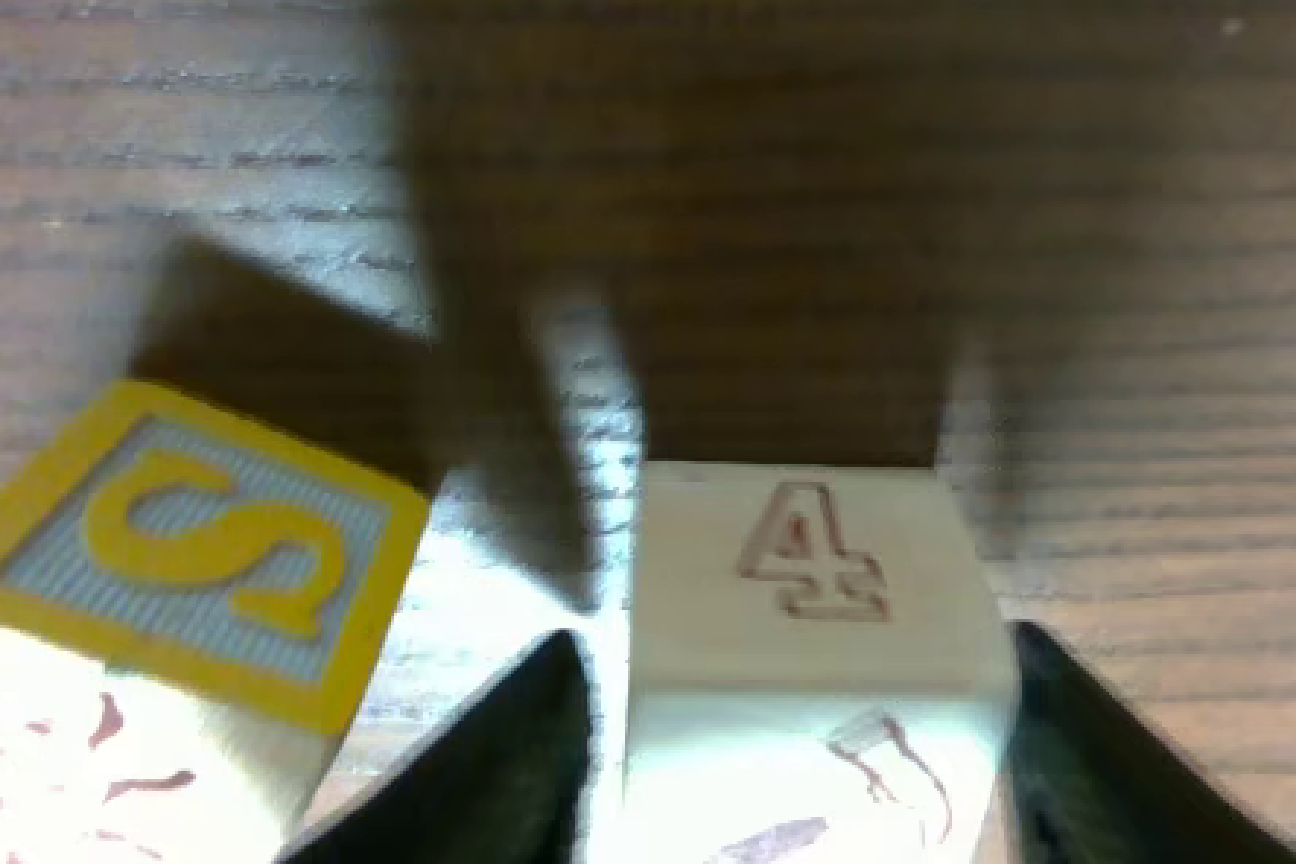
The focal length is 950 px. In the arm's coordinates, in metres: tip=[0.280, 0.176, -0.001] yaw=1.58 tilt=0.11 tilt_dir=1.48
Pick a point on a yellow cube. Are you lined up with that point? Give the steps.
Yellow cube: at (129, 640)
Spot straight below the gripper: (777, 708)
Gap right in the picture ≈ -0.048 m
Gap up in the picture ≈ 0.025 m
Picture right, in the arm's axes = (cos(yaw), sin(yaw)) = (cos(1.58), sin(1.58)) = (-0.009, 1.000)
Picture up, in the arm's axes = (-sin(yaw), cos(yaw)) = (-1.000, -0.009)
Move = gap right · picture right + gap up · picture up = -0.048 · (-0.009, 1.000) + 0.025 · (-1.000, -0.009) = (-0.025, -0.048) m
Goal = tip + move = (0.280, 0.176) + (-0.025, -0.048) = (0.255, 0.128) m
Distance to move = √((-0.025)² + (-0.048)²) = 0.054 m
Lined up (within 0.02 m)? 0.054 ≥ 0.02, so no
